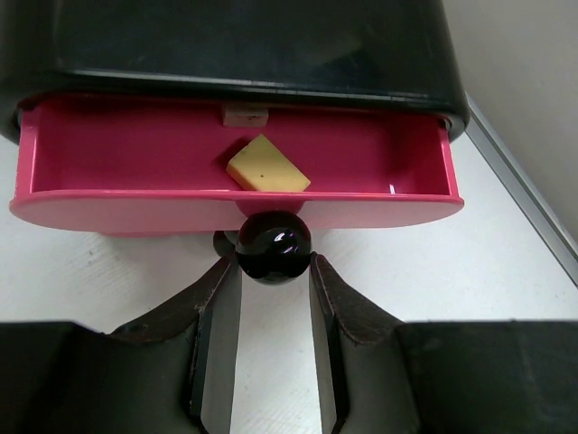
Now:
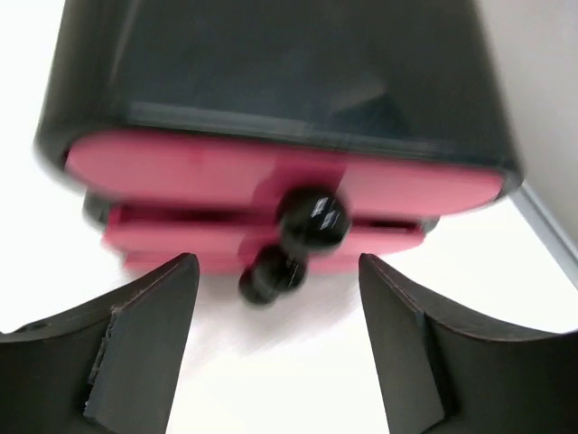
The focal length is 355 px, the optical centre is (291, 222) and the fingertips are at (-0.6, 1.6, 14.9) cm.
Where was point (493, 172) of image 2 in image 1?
[441, 117]
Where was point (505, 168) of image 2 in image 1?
[451, 113]
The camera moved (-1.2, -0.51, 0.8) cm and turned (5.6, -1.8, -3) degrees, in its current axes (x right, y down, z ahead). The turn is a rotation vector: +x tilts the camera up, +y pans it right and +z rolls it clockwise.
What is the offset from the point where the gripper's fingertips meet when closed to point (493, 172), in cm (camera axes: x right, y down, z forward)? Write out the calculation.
In image 1: (441, 117)
Lens distortion: small
Without the rotation = (441, 117) rotated by (-5.6, 1.8, 3) degrees = (455, 161)
Parallax in x = 455 − 493 = -38 px
Pixels from centre = 455 − 291 = 164 px
Depth = (focal length × move right − pixels from centre × move ahead) / parallax = (355 × (-1.2) − 164 × 0.8) / (-38) = (-426 − 131.2) / (-38) = -557.2 / (-38) = 14.7 cm
Right of the camera = (x − centre x) × depth / focal length = (493 − 291) × 14.7 / 355 = 8.4 cm
Down from the camera = (y − centre y) × depth / focal length = (172 − 222) × 14.7 / 355 = -2.1 cm
From the fingertips = (right, down, depth) − fingertips = (8.4, -2.1, 14.7) − (-0.6, 1.6, 14.9) = (9.0, -3.7, -0.2) cm
Would the fingertips close on that exact spot? no
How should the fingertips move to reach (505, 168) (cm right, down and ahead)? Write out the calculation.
In image 1: (451, 113)
Lens distortion: small
Without the rotation = (451, 113) rotated by (-5.6, 1.8, 3) degrees = (465, 157)
Parallax in x = 465 − 505 = -40 px
Pixels from centre = 465 − 291 = 174 px
Depth = (focal length × move right − pixels from centre × move ahead) / parallax = (355 × (-1.2) − 174 × 0.8) / (-40) = (-426 − 139.2) / (-40) = -565.2 / (-40) = 14.1 cm
Right of the camera = (x − centre x) × depth / focal length = (505 − 291) × 14.1 / 355 = 8.5 cm
Down from the camera = (y − centre y) × depth / focal length = (168 − 222) × 14.1 / 355 = -2.1 cm
From the fingertips = (right, down, depth) − fingertips = (8.5, -2.1, 14.1) − (-0.6, 1.6, 14.9) = (9.1, -3.7, -0.8) cm
Would the fingertips close on that exact spot? no
